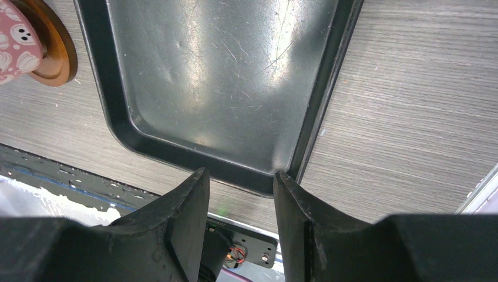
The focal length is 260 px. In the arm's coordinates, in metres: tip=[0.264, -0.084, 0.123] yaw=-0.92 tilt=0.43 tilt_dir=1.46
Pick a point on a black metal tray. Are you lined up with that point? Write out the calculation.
Black metal tray: pixel (216, 70)
Where the gripper would land: (280, 99)
Error right in the picture ≈ -0.064 m
Error up in the picture ≈ 0.021 m
Picture right, in the arm's axes = (cos(yaw), sin(yaw)) = (cos(-0.92), sin(-0.92)) = (0.606, -0.796)
Picture up, in the arm's axes = (-sin(yaw), cos(yaw)) = (0.796, 0.606)
Move = error right × picture right + error up × picture up = -0.064 × (0.606, -0.796) + 0.021 × (0.796, 0.606) = (-0.022, 0.064) m
New position = tip + move = (0.264, -0.084) + (-0.022, 0.064) = (0.242, -0.020) m
Distance to move = √((-0.022)² + 0.064²) = 0.068 m
Lined up (within 0.02 m)? 0.068 ≥ 0.02, so no
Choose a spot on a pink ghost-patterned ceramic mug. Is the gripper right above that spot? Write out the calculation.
Pink ghost-patterned ceramic mug: pixel (21, 51)
Where the gripper would land: (280, 99)
Error right in the picture ≈ -0.250 m
Error up in the picture ≈ 0.036 m
Picture right, in the arm's axes = (cos(yaw), sin(yaw)) = (cos(-0.92), sin(-0.92)) = (0.606, -0.796)
Picture up, in the arm's axes = (-sin(yaw), cos(yaw)) = (0.796, 0.606)
Move = error right × picture right + error up × picture up = -0.250 × (0.606, -0.796) + 0.036 × (0.796, 0.606) = (-0.123, 0.221) m
New position = tip + move = (0.264, -0.084) + (-0.123, 0.221) = (0.141, 0.137) m
Distance to move = √((-0.123)² + 0.221²) = 0.253 m
Lined up (within 0.02 m)? 0.253 ≥ 0.02, so no
